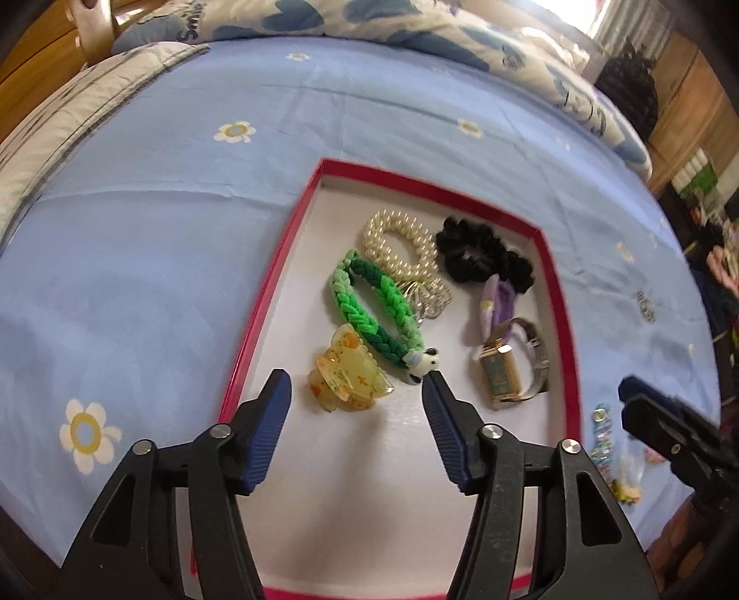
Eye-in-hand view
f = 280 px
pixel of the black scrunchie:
[483, 256]
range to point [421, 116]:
32.6 cm
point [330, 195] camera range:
22.1 cm
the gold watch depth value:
15.5 cm
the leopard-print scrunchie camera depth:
Can't see any leopard-print scrunchie
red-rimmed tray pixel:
[259, 314]
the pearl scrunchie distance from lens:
20.8 cm
